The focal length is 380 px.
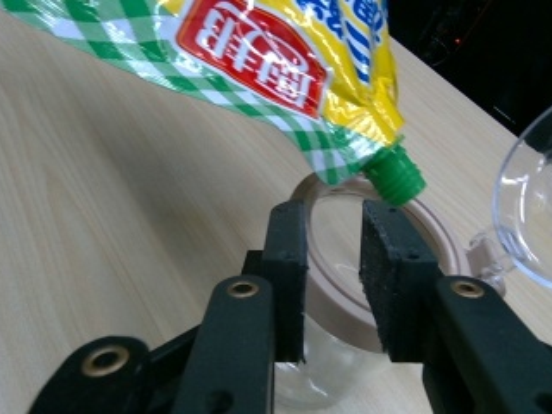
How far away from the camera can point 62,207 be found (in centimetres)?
22.0

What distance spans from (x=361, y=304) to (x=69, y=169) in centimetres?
20.3

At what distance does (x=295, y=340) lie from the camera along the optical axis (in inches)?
3.04

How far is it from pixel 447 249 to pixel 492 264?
0.018 m

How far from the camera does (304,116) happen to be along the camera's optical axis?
0.115m

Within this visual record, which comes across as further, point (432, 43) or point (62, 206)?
point (432, 43)

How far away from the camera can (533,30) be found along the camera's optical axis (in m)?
1.593

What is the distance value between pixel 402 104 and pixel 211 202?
30.3 cm

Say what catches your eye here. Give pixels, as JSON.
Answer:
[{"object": "open glass jar", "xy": [444, 250]}]

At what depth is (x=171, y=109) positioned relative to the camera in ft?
1.007

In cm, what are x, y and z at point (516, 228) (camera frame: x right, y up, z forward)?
(9.8, -0.9, 14.5)

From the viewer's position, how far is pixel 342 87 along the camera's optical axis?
4.67 inches

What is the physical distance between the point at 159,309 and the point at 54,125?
0.152 m

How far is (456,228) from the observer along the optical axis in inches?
12.55

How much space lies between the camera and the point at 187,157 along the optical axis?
0.277 metres

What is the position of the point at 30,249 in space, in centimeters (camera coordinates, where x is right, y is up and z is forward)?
(-12.5, -2.2, 20.0)

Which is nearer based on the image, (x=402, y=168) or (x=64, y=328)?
(x=402, y=168)

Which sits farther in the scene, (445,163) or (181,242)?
(445,163)
